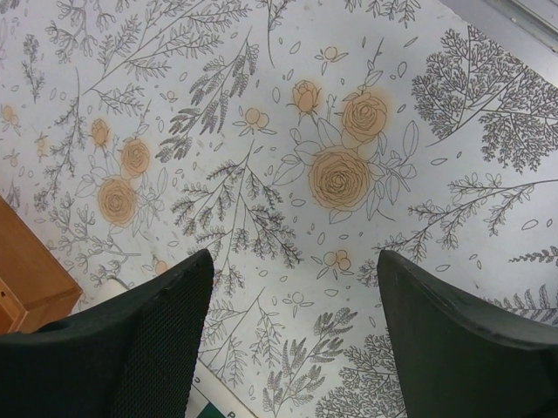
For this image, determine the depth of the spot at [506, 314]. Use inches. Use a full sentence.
Relative to the camera, the spot at [506, 314] sits at a depth of 3.2 inches.
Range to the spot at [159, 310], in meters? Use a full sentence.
Looking through the camera, the spot at [159, 310] is about 0.093 meters away.
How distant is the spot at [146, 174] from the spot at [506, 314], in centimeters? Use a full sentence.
The distance separating the spot at [506, 314] and the spot at [146, 174] is roughly 26.6 centimeters.
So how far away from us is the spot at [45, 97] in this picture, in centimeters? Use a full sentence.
From the viewpoint of this photo, the spot at [45, 97] is 32.4 centimeters away.
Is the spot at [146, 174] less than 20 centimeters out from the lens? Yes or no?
No
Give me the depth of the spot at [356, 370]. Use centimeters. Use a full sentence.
The range from the camera to the spot at [356, 370] is 24.5 centimeters.
